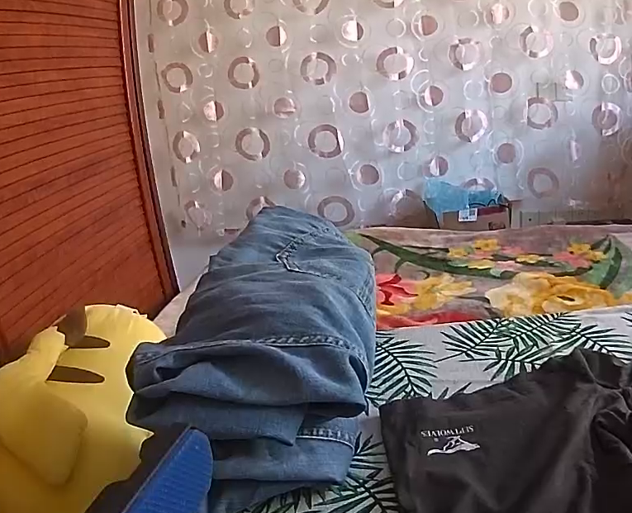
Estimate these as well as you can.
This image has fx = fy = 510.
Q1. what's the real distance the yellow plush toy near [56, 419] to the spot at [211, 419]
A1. A straight line from the yellow plush toy near [56, 419] to the spot at [211, 419] would be 0.35m long.

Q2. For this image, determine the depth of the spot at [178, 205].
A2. In this image, the depth of the spot at [178, 205] is roughly 2.33m.

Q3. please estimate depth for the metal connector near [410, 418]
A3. I don't see any metal connector in this image.

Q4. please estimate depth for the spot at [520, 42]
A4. The estimated depth of the spot at [520, 42] from the camera is 1.89m.

